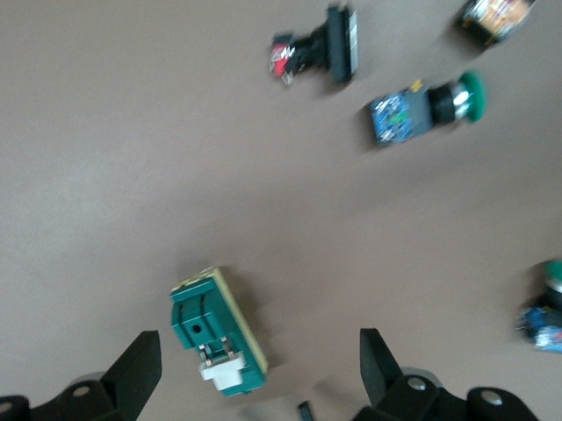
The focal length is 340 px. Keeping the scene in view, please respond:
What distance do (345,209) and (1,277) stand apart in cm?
34.6

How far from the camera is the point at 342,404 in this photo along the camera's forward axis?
35.9 centimetres

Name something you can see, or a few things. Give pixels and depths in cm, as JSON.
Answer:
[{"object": "switch", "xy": [215, 333], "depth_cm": 28.9}]

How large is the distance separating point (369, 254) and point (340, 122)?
0.121 meters

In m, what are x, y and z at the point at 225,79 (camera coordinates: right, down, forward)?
(-0.047, -0.107, 0.274)

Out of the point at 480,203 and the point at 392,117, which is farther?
the point at 480,203

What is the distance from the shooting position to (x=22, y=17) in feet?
0.884

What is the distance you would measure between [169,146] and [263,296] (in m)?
0.162

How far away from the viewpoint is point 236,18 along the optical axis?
0.858 ft

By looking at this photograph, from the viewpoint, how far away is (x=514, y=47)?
0.256 m

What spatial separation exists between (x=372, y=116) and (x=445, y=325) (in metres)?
0.215

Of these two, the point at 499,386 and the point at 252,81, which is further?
the point at 499,386

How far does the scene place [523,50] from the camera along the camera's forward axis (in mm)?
256

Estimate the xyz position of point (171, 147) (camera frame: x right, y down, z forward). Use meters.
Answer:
(-0.096, -0.055, 0.292)

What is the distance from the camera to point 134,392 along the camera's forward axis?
0.403 feet

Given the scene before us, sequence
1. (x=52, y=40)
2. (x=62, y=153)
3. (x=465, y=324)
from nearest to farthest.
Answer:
(x=52, y=40), (x=62, y=153), (x=465, y=324)

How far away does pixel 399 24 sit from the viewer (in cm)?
25.6

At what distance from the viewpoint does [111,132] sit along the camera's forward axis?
0.953 feet
